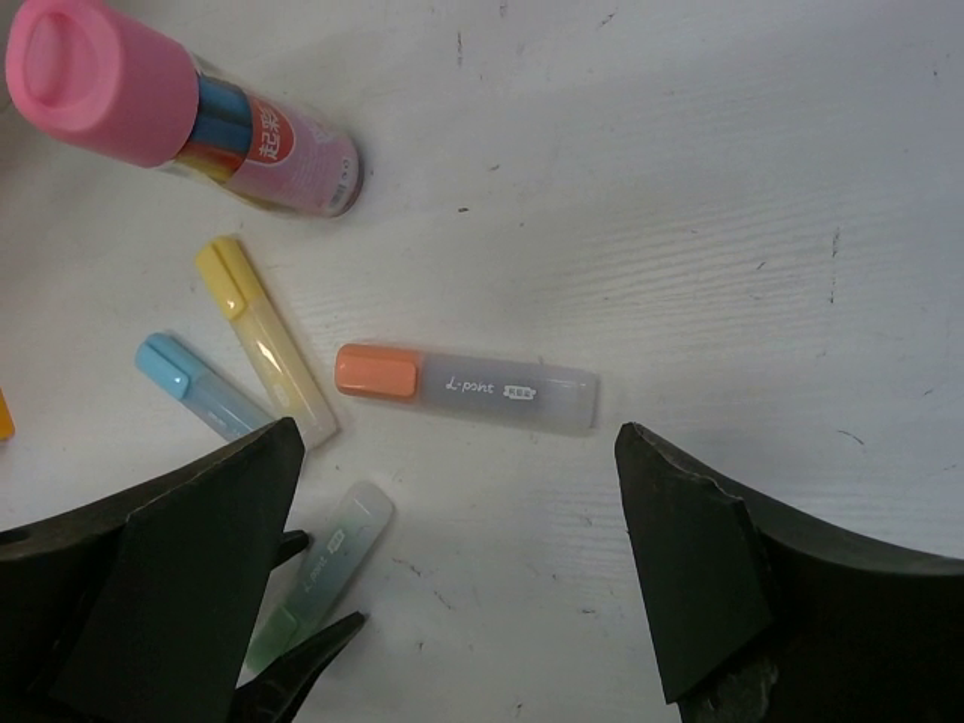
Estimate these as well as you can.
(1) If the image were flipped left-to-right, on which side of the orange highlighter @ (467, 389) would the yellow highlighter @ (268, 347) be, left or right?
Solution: Right.
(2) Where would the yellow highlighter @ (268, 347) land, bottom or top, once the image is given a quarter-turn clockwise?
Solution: Top.
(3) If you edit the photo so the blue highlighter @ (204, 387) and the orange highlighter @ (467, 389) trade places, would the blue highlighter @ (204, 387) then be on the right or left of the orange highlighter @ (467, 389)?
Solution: Right.
